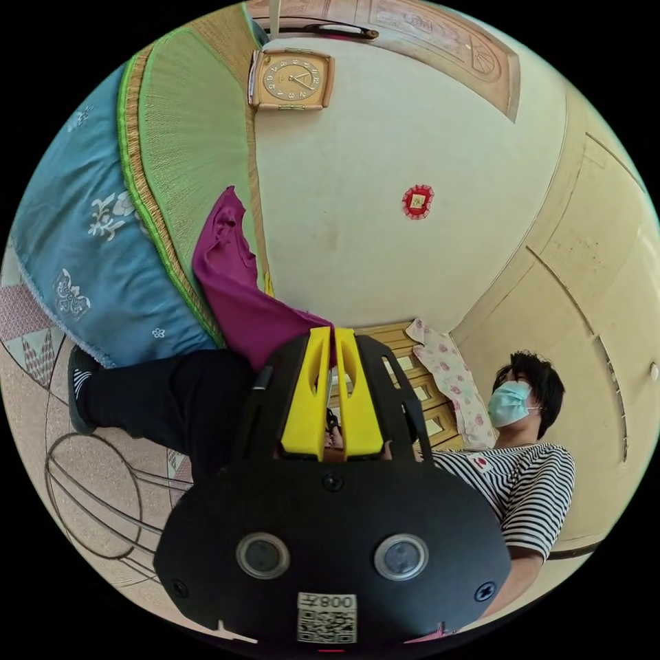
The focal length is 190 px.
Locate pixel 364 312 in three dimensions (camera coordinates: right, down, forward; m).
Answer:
(0.351, -0.279, 2.235)

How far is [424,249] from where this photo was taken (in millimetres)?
1651

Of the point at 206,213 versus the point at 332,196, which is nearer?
the point at 206,213

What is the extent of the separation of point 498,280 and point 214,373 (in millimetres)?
3275

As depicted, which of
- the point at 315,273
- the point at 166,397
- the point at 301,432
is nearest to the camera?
the point at 301,432

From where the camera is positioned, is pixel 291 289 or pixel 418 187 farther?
pixel 291 289

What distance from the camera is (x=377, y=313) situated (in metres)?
2.304

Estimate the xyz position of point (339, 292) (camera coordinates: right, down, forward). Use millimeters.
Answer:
(54, -440, 1914)

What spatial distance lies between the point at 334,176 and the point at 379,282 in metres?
1.125

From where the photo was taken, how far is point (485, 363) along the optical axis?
2.418 meters

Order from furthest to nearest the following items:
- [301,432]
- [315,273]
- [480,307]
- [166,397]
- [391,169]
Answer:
1. [480,307]
2. [315,273]
3. [391,169]
4. [166,397]
5. [301,432]

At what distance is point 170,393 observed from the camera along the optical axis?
324mm

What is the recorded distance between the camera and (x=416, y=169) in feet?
3.355

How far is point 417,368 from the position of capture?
2199mm

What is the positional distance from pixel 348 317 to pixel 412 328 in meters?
0.924

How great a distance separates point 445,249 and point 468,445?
7.011ft

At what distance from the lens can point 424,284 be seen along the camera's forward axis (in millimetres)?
2051

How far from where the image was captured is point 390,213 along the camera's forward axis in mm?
1316

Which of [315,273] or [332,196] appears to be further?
[315,273]

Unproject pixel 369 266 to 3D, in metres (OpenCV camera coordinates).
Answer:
(0.332, -0.653, 1.726)

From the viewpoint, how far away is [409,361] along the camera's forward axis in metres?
2.234

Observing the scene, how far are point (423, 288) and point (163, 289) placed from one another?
233.4cm

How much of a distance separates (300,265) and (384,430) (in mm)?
1654
